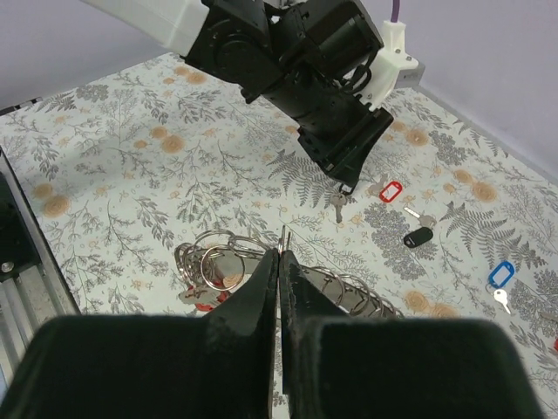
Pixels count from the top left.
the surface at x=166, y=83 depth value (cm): 67.2
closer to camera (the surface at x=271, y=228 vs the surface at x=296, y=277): surface at x=296, y=277
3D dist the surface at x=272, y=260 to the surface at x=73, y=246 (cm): 45.5
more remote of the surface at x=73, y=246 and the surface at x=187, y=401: surface at x=73, y=246
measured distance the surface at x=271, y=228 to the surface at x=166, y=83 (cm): 38.9
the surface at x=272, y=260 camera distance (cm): 12.8
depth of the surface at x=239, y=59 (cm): 28.2
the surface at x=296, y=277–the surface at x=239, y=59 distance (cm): 23.1
